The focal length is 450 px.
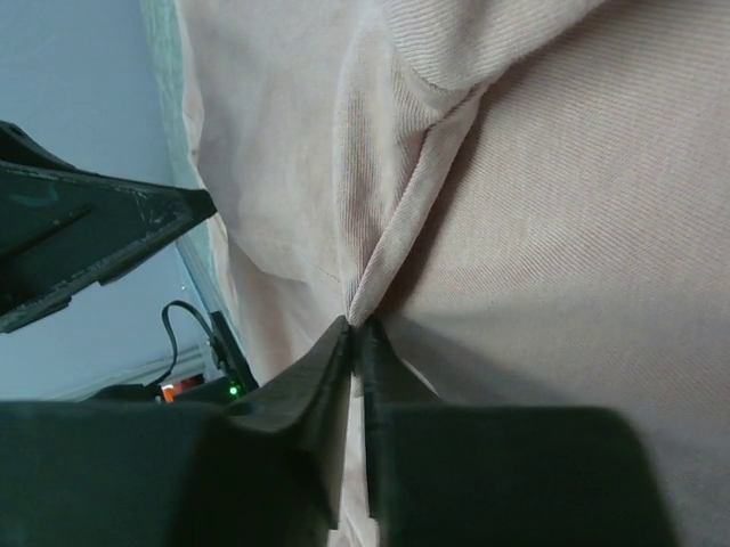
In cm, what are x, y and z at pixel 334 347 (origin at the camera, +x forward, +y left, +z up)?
(11.5, 1.0, -1.9)

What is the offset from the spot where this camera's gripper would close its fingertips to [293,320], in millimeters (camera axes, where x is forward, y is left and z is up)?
(92, 38, -8)

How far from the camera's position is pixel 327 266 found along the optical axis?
16.6 cm

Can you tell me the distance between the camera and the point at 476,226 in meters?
0.101

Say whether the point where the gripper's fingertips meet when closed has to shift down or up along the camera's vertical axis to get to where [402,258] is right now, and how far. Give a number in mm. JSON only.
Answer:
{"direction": "up", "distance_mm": 22}

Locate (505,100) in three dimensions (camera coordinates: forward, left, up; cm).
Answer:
(8.4, -2.5, 3.2)

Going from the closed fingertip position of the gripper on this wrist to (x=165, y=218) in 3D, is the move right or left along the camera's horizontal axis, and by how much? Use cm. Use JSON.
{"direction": "left", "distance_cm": 8.1}

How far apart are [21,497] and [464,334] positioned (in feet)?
0.321

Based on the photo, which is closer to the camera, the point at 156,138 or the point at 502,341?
the point at 502,341

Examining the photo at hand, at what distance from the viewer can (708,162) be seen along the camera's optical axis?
6.0 centimetres

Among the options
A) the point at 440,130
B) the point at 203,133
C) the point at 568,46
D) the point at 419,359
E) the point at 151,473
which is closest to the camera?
the point at 151,473

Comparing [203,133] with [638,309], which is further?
[203,133]

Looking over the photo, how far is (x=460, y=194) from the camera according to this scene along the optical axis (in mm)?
103

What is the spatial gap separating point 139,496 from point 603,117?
77mm

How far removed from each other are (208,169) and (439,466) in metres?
0.228

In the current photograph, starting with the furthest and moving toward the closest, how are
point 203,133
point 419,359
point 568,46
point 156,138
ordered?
point 156,138 → point 203,133 → point 419,359 → point 568,46

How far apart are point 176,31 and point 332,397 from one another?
31.3 cm

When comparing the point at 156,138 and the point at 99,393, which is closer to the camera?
the point at 99,393

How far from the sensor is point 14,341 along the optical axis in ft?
1.894

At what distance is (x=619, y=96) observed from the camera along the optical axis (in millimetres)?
67

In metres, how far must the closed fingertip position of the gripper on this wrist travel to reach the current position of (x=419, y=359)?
0.024

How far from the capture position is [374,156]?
0.110 meters

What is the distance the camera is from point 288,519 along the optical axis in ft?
0.211

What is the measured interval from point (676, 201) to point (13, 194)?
0.213 m

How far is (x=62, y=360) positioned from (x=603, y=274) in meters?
0.746

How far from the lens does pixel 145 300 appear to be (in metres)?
0.649

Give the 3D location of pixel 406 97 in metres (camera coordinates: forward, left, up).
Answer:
(0.087, -0.006, 0.034)
